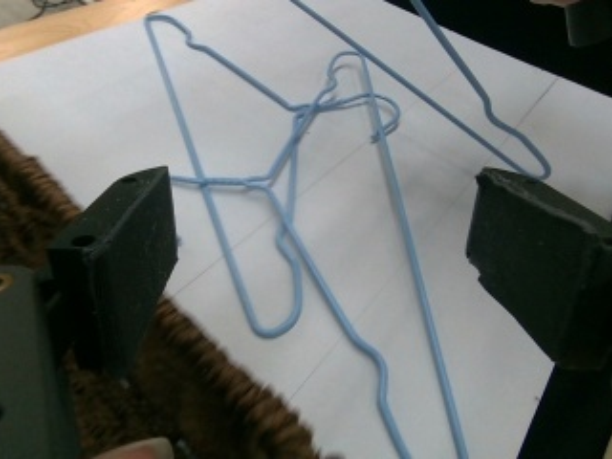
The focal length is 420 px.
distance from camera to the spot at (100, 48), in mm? 405 mm.
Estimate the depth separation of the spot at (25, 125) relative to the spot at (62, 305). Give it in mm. 250 mm.
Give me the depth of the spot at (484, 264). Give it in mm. 104 mm.
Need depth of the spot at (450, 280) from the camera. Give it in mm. 287 mm.
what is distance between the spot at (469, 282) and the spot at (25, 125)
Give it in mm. 357 mm.
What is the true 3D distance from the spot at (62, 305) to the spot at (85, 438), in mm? 156 mm.
